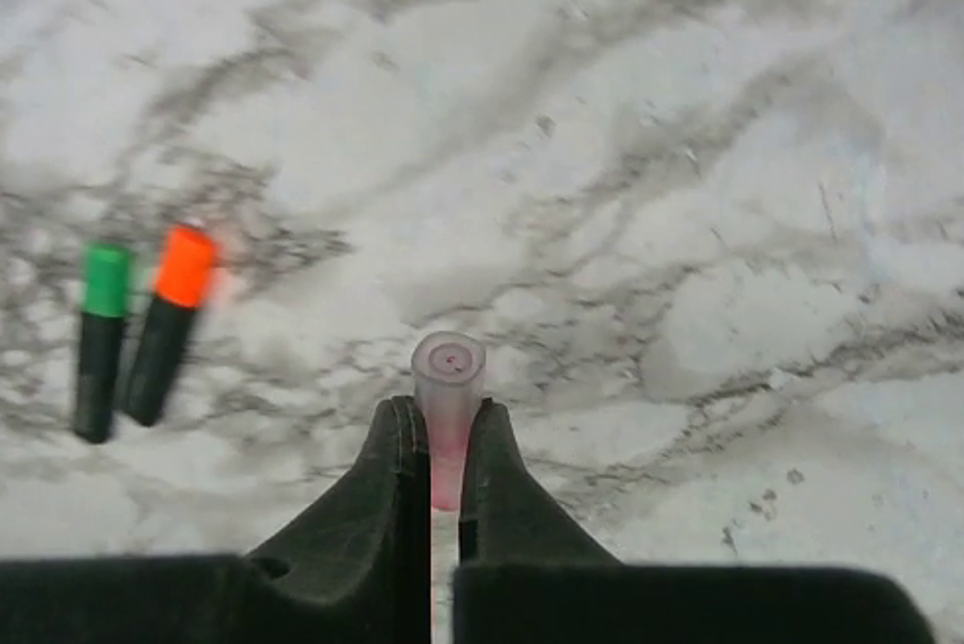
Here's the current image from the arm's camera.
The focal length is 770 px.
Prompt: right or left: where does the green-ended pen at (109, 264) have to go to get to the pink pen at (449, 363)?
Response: Right.

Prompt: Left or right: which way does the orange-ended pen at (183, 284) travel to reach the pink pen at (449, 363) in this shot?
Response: Right.

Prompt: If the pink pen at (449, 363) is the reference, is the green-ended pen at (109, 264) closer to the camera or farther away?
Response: Farther.

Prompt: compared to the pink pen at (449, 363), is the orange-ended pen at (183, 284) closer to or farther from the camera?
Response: Farther.

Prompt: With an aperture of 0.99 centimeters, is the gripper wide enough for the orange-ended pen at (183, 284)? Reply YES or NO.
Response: NO.

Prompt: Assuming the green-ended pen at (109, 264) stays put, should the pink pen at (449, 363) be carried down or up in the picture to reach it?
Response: Up.

